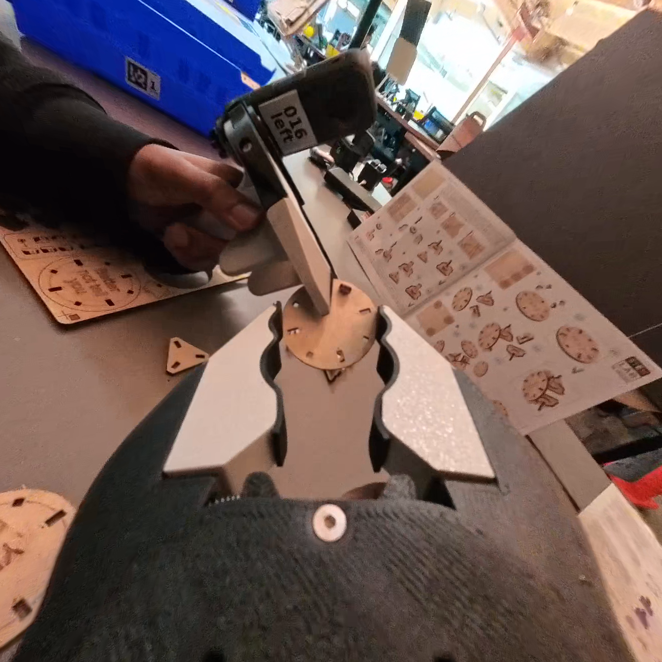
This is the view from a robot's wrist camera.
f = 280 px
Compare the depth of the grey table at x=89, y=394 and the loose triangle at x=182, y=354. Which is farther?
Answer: the loose triangle
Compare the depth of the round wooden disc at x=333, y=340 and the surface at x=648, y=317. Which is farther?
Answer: the surface at x=648, y=317
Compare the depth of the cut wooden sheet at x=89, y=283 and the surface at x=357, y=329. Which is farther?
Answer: the cut wooden sheet at x=89, y=283
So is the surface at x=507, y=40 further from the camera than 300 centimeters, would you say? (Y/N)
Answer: Y
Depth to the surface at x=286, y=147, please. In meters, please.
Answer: 0.223 meters
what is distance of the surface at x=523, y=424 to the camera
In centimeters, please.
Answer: 28.1 centimeters
